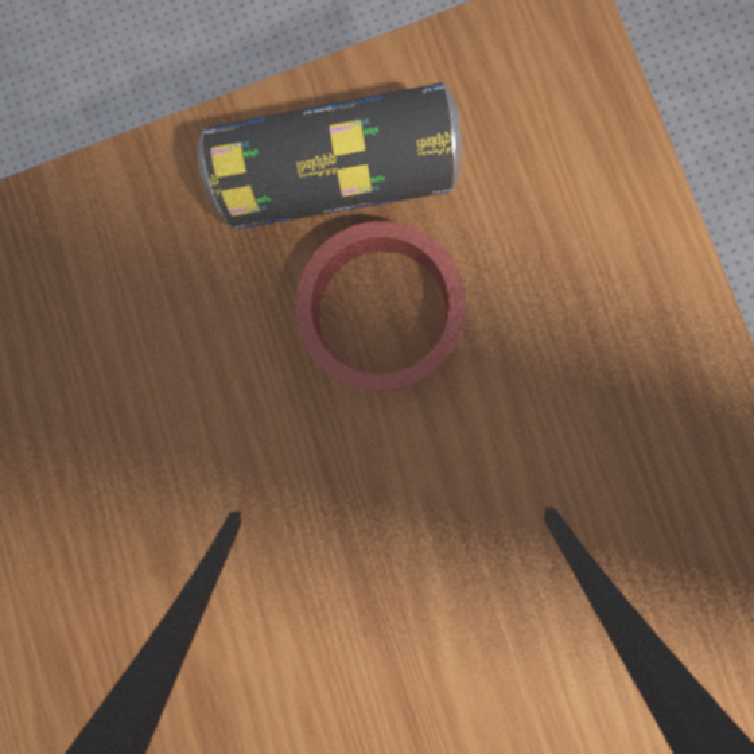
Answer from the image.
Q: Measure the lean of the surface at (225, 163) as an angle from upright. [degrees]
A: 76
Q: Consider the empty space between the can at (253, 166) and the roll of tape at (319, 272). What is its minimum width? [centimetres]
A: 1
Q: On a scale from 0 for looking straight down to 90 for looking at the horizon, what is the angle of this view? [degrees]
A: 5
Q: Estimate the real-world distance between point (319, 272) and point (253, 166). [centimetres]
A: 6
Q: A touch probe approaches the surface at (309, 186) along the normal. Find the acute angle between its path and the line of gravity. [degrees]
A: 52
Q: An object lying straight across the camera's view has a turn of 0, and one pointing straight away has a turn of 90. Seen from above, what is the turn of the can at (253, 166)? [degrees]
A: 8
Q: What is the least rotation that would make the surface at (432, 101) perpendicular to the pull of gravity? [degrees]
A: 12
